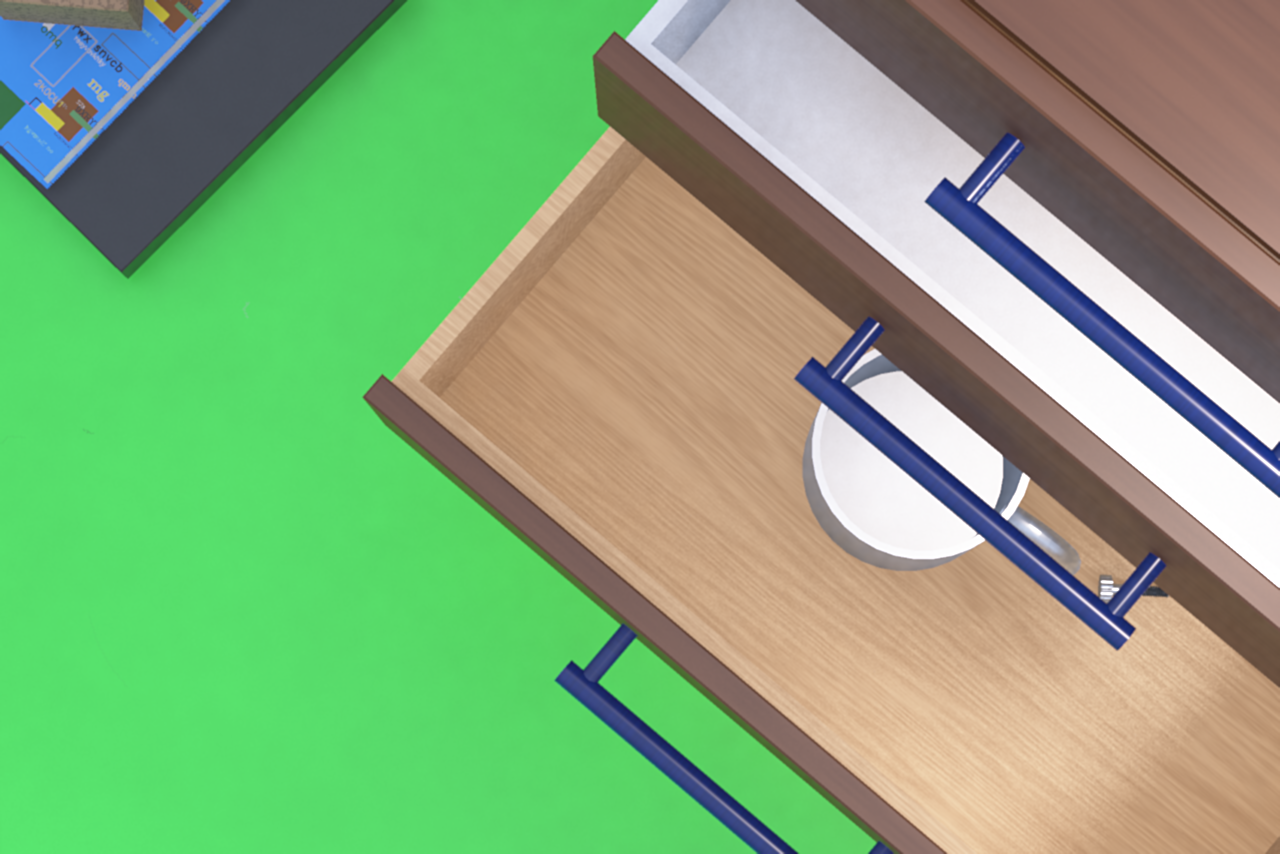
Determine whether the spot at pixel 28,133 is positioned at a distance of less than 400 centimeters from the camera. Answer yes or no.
Yes
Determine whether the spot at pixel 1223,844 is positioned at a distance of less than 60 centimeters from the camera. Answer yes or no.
No
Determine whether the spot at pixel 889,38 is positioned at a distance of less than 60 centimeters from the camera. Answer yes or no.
No
